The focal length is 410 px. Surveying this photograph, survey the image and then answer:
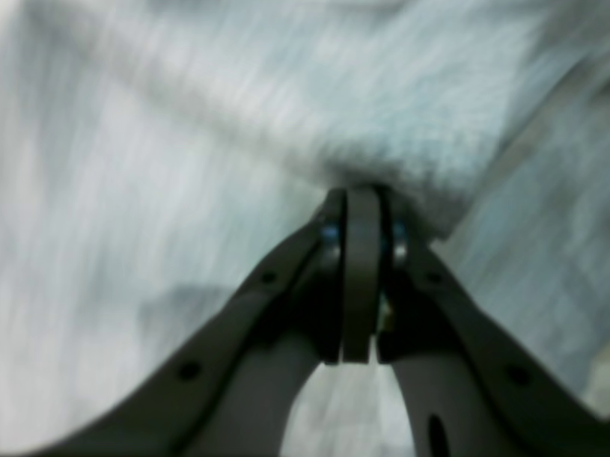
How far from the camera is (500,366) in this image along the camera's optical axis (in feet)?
0.201

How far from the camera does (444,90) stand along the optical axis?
0.138 metres

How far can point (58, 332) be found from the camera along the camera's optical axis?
157 mm

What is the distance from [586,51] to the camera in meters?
0.137

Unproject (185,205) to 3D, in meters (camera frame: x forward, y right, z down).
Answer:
(0.160, -0.044, -0.009)

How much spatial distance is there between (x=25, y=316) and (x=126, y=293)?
0.032m

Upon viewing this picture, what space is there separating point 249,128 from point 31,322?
10.2cm

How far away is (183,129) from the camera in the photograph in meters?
0.157

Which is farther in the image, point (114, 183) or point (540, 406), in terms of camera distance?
point (114, 183)

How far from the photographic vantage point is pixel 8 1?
145 mm

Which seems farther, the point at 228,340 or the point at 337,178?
the point at 337,178

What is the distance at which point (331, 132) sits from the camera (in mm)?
144

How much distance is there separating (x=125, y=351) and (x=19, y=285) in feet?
0.136

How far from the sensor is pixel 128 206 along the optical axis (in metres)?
0.157

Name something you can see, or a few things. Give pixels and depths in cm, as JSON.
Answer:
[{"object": "T-shirt", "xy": [191, 136], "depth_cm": 15.7}]

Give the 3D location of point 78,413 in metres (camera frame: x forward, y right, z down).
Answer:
(0.160, -0.082, 0.068)

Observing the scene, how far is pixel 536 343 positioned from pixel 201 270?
14.4cm
